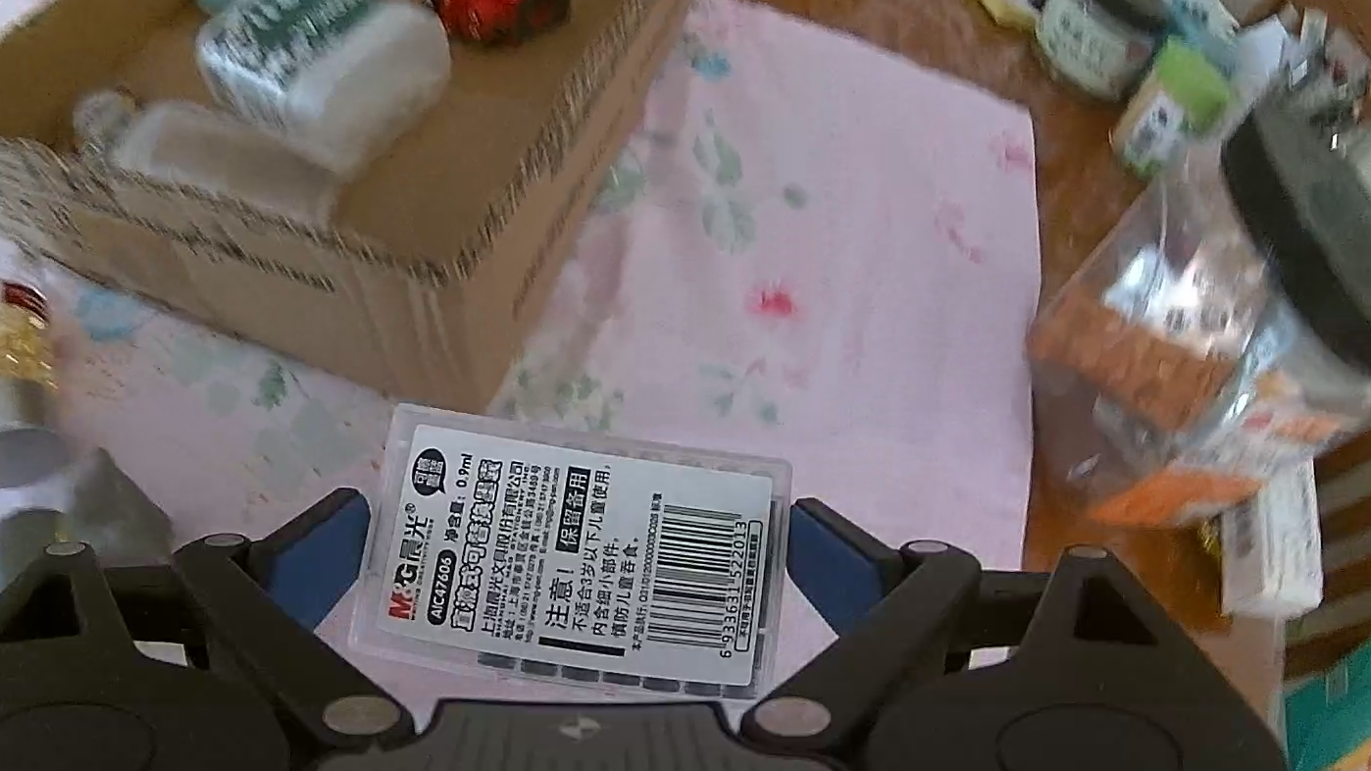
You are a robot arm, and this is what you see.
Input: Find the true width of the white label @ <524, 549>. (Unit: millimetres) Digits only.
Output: 40
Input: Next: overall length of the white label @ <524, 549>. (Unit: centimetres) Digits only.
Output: 7.0
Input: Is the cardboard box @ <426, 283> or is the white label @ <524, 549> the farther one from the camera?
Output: cardboard box
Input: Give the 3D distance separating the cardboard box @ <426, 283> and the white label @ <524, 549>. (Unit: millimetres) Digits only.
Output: 63
